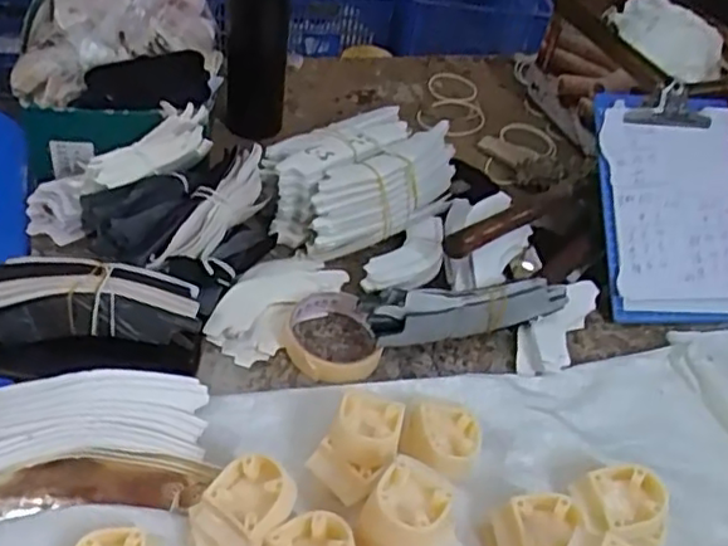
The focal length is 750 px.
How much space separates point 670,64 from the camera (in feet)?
2.979

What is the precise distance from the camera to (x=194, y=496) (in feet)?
1.696

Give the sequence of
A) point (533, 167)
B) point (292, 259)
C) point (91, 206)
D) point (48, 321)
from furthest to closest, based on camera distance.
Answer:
point (533, 167)
point (292, 259)
point (91, 206)
point (48, 321)

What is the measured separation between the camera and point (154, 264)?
0.640 metres

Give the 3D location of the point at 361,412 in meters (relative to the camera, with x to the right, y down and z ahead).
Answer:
(-0.002, 0.099, 0.538)

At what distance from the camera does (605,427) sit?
62.9 cm

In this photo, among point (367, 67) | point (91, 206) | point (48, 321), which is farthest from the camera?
point (367, 67)

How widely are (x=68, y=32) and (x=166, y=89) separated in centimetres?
11.7

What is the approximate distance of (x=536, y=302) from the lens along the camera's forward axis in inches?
26.43

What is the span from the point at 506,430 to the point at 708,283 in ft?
0.946

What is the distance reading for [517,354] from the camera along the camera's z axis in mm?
680

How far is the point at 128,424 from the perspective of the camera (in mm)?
532

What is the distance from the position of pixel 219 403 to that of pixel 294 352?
0.078 metres

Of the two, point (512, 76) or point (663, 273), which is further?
point (512, 76)

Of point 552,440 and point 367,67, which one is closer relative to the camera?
point 552,440

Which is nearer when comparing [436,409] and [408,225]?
[436,409]

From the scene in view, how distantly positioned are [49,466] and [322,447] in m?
0.187

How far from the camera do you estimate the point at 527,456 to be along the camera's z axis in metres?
0.599

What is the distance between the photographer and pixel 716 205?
0.778m

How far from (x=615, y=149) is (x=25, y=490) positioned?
62.3 centimetres

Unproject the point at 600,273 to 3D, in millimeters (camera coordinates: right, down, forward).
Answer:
(243, 1, 791)

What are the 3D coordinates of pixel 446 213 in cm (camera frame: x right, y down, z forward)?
(8.7, -6.3, 79.9)

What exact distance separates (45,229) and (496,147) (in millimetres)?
516
